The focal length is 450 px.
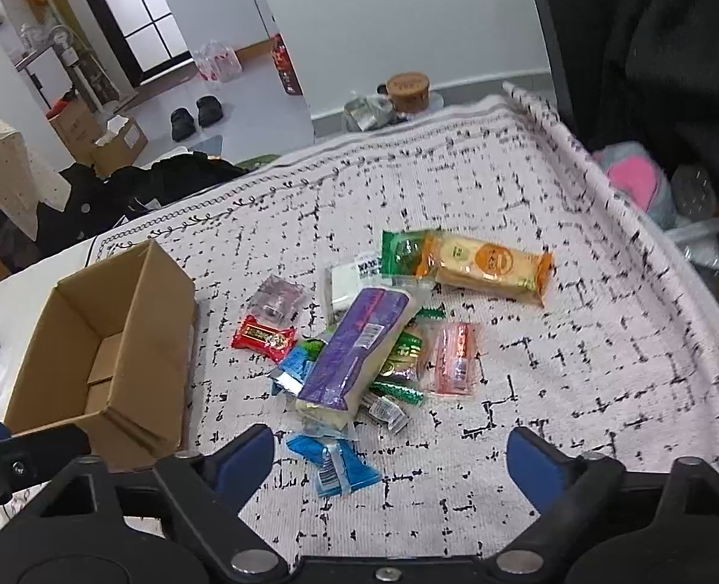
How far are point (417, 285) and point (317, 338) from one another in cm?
8.5

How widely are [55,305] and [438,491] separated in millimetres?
418

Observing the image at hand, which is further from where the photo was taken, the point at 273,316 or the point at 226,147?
the point at 226,147

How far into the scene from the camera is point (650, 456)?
22.3cm

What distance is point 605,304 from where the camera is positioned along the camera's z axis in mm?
300

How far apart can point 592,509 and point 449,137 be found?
47.5cm

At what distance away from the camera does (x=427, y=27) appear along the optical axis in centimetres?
120.4

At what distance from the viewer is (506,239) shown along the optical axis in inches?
14.77

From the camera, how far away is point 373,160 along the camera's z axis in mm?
493

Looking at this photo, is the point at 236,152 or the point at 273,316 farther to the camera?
the point at 236,152

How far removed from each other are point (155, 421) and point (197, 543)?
0.278 meters

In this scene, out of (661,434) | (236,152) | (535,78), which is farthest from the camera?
(236,152)

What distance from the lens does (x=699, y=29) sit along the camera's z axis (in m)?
0.221

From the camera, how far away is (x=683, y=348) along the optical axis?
0.787 ft

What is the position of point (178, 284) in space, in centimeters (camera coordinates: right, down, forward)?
(-17.3, -0.9, 40.7)

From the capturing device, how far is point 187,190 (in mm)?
1161

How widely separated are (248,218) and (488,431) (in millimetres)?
373

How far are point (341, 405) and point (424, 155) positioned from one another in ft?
1.036

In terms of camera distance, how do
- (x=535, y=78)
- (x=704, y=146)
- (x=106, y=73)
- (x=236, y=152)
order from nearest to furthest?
(x=704, y=146) → (x=535, y=78) → (x=236, y=152) → (x=106, y=73)

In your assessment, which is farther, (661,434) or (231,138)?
(231,138)

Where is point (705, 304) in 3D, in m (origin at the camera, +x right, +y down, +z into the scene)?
(0.245, 0.005, 0.252)

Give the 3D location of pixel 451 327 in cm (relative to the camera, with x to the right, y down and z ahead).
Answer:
(6.6, 2.5, 32.1)

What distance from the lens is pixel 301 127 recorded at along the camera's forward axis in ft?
5.071
